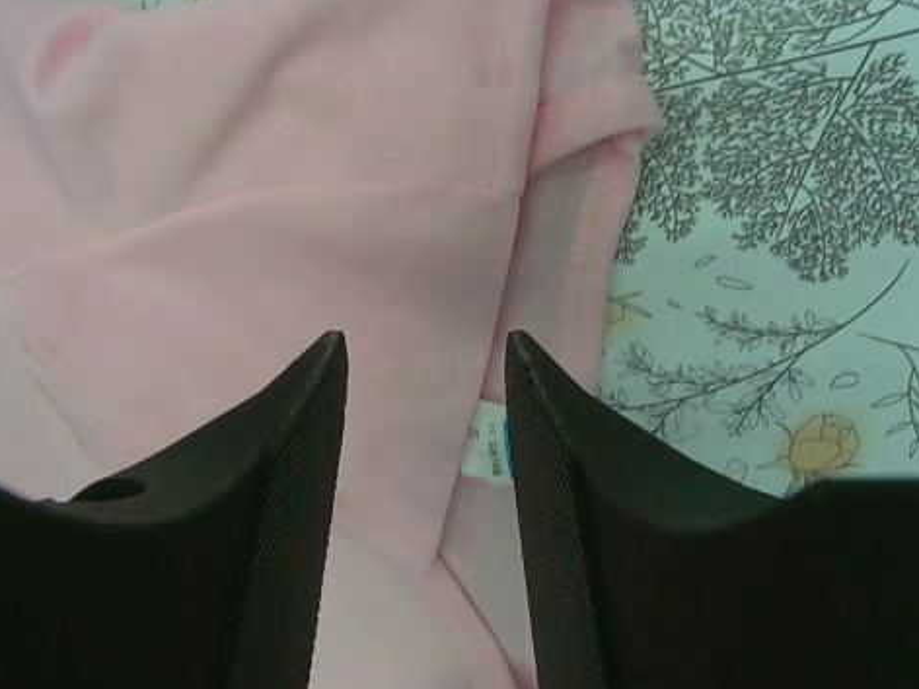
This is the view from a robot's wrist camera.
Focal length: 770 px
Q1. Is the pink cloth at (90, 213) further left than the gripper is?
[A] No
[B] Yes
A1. B

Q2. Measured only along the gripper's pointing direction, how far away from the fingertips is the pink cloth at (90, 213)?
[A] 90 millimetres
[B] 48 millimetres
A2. A

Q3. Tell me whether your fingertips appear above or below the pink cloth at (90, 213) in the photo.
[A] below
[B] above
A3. A

